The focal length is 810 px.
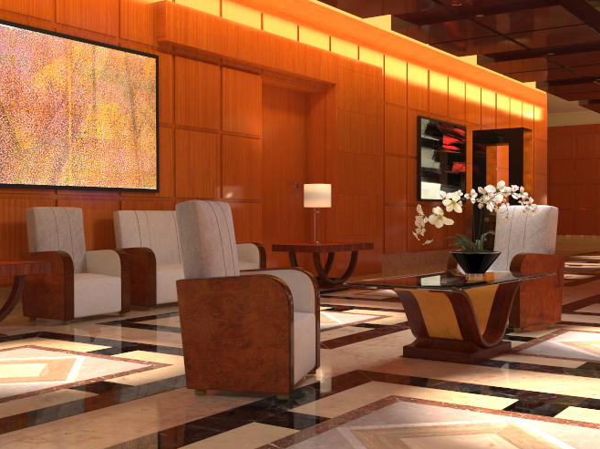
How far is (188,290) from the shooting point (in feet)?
12.8

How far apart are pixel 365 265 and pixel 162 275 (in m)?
4.96

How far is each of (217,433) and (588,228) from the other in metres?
24.1

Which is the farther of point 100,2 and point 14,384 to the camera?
point 100,2

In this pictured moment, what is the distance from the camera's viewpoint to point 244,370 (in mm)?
3849

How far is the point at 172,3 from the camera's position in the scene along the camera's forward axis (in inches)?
339

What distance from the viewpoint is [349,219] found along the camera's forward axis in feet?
38.2

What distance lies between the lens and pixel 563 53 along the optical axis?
39.6 ft

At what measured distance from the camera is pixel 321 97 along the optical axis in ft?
37.6

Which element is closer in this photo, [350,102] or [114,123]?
[114,123]

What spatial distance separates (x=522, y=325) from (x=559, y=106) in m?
19.8

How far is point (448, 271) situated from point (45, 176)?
3.86 meters

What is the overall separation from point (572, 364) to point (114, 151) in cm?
502

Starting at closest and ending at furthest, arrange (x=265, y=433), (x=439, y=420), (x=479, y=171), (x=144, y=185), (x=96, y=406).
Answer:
(x=265, y=433) → (x=439, y=420) → (x=96, y=406) → (x=144, y=185) → (x=479, y=171)

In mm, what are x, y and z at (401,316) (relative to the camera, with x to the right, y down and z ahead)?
(889, 806, 7063)

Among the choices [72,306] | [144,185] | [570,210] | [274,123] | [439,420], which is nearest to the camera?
[439,420]

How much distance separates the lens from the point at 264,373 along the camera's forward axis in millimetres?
3826

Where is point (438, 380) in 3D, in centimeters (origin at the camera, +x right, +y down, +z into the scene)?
(74, 84, 433)

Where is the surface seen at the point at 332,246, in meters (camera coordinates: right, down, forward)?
(0.38, 0.26, 9.57)

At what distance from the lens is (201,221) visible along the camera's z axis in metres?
4.02

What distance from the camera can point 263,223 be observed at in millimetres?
10801

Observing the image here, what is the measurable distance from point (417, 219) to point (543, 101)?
15.3m

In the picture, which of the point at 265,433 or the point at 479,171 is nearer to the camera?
the point at 265,433
